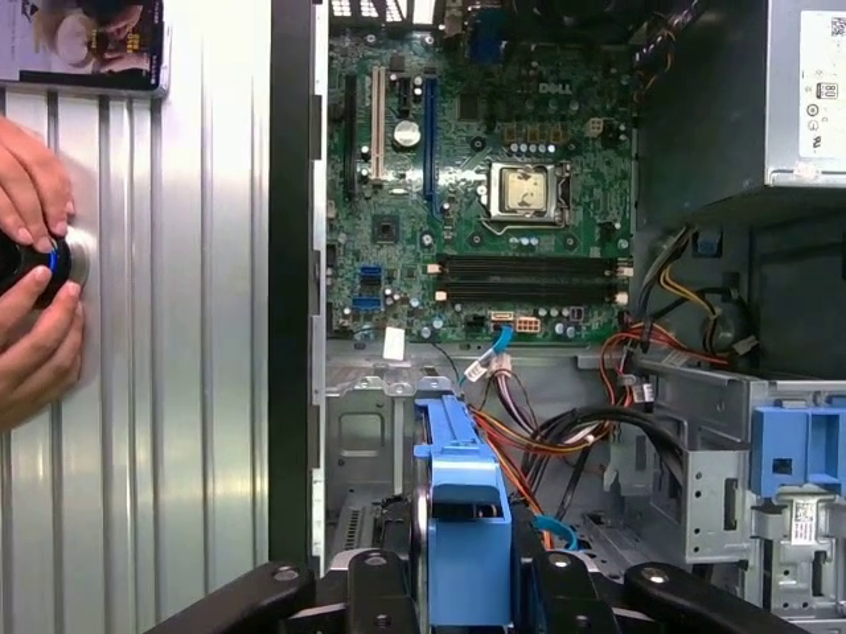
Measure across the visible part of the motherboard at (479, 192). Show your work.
Physical size ≈ 22.9 cm
Endpoints: (477, 340), (482, 49)
Apparent size = √((482 - 477)² + (340 - 49)²) = 291 px
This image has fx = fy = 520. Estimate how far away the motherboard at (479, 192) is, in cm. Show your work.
Distance = focal length × physical size / apparent size = 520 × 22.9 / 291 = 40.9 cm
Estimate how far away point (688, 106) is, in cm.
35.5
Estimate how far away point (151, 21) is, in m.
0.399
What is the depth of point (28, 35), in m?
0.397
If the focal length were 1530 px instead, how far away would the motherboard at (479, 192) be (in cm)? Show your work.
Distance = focal length × physical size / apparent size = 1530 × 22.9 / 291 = 120.4 cm
